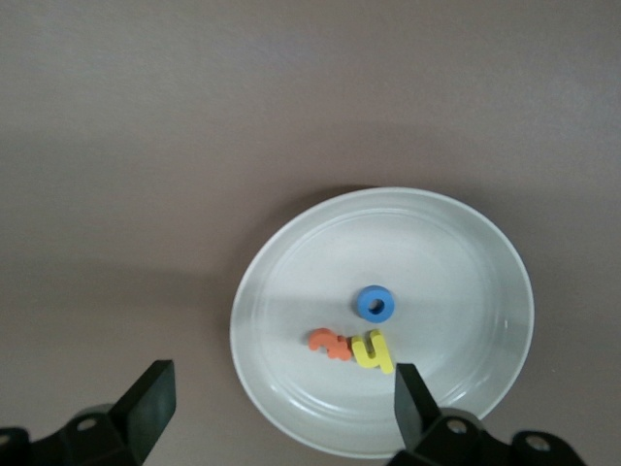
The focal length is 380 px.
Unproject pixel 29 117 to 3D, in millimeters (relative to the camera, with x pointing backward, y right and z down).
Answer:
(-231, -176, -72)

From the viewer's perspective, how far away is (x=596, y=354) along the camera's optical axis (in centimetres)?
28.1

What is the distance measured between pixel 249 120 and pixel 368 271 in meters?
0.125

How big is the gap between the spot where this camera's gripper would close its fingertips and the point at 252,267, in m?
0.080

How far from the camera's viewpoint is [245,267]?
25.9cm

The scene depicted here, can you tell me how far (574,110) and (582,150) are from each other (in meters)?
0.027

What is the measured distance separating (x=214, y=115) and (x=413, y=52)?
127 millimetres

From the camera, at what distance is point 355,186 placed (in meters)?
0.245

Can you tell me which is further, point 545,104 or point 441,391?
point 441,391

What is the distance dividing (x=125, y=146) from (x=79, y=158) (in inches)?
1.25

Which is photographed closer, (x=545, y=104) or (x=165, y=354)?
(x=545, y=104)

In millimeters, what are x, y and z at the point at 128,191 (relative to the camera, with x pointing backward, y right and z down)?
(-244, -120, -28)

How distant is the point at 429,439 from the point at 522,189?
0.661 ft

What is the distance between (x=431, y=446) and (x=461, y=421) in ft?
0.044

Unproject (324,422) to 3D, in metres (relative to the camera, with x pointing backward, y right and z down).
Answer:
(-0.279, 0.009, 0.141)

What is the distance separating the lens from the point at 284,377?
0.894ft

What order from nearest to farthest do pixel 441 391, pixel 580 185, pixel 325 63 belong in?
pixel 325 63 < pixel 580 185 < pixel 441 391

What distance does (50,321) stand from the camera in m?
0.269

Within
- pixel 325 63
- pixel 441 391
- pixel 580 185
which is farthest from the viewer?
pixel 441 391

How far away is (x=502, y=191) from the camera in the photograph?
24.7cm

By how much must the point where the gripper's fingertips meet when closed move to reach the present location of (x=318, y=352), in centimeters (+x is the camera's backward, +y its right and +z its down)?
(-10.8, 1.5, 2.6)

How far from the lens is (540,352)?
0.919ft

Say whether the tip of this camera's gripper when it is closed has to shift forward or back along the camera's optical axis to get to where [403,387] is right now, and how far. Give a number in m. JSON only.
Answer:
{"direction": "back", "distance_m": 0.031}

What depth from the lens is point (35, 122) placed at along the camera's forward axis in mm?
232

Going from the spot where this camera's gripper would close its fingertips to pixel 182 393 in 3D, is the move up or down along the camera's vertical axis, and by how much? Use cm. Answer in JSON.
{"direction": "down", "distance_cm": 6.3}

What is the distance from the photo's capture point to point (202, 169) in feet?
0.791

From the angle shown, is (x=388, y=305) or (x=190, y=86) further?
(x=388, y=305)
